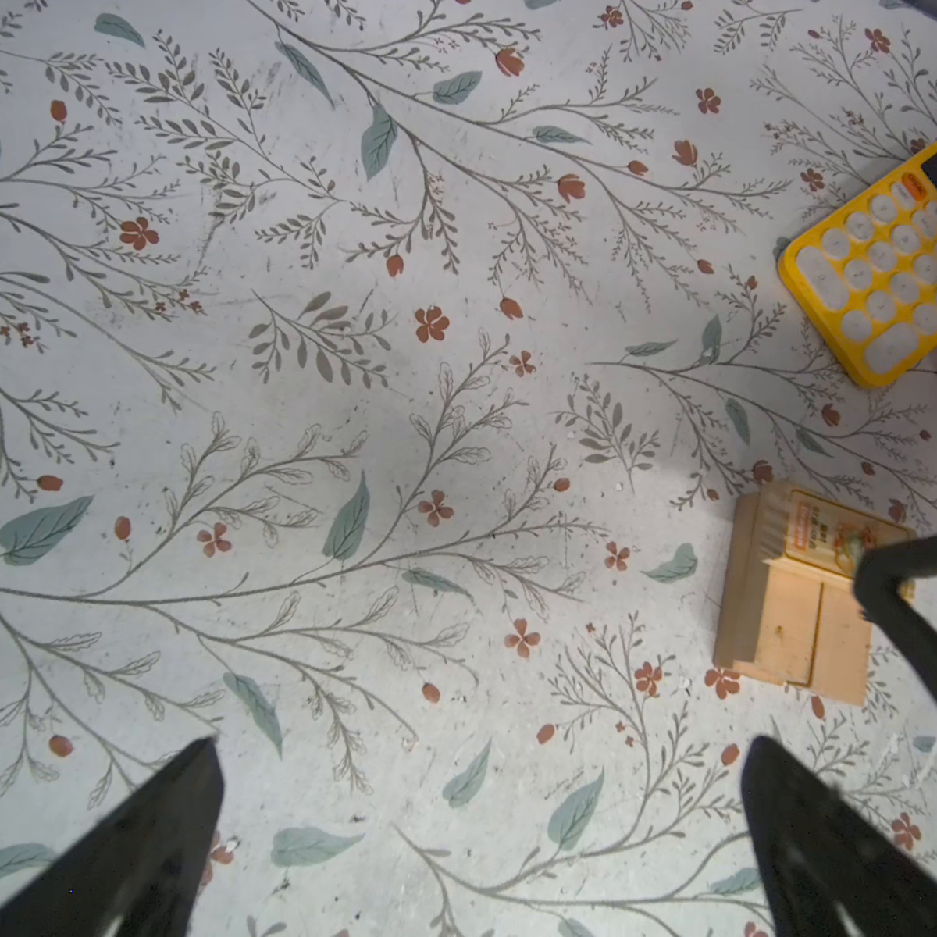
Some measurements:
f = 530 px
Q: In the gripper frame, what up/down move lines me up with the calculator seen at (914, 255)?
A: Up: 0.056m.
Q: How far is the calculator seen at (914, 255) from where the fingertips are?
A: 0.349m.
